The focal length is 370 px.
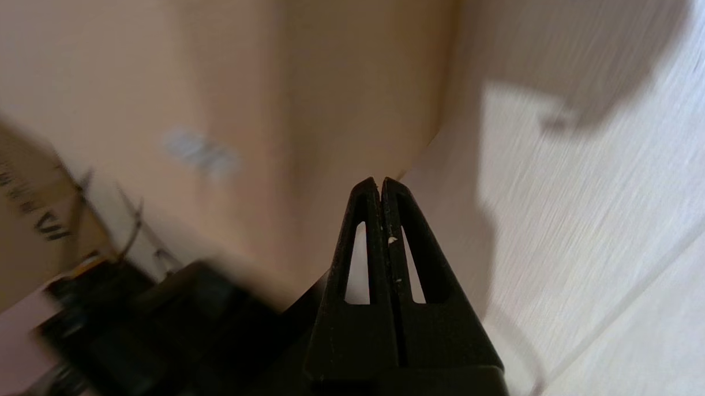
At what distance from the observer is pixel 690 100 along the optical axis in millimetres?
193

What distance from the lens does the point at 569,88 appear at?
0.22 meters

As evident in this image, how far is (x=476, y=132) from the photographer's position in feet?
0.90

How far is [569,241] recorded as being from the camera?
0.936 ft

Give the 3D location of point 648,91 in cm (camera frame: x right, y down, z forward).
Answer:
(16.0, -5.7, 20.1)

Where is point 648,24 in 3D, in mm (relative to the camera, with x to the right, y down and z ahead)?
(146, -86, 184)

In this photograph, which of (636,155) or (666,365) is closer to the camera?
(636,155)

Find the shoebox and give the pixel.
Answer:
(208, 108)

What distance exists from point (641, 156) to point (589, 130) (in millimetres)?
32

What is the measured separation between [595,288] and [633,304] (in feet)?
0.09

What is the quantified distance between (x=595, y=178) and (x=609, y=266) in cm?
8.0

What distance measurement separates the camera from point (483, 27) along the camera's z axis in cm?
22.7

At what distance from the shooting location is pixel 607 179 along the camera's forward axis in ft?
0.79

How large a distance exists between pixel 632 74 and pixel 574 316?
0.729 ft

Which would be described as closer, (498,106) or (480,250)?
(498,106)

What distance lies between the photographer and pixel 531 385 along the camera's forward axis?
1.407 ft

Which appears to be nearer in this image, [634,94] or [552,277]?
[634,94]

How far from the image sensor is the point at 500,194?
294 mm
